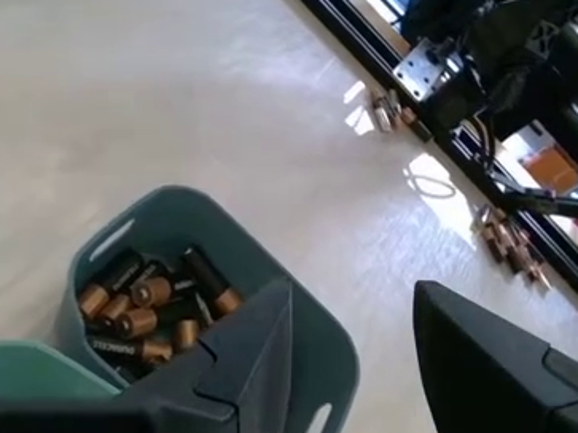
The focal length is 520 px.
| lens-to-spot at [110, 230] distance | 24.4 centimetres |
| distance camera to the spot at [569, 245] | 68.6 centimetres |
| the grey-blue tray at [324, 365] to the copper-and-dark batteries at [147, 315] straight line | 10.6 centimetres |
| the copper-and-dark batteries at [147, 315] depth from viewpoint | 26.9 centimetres |
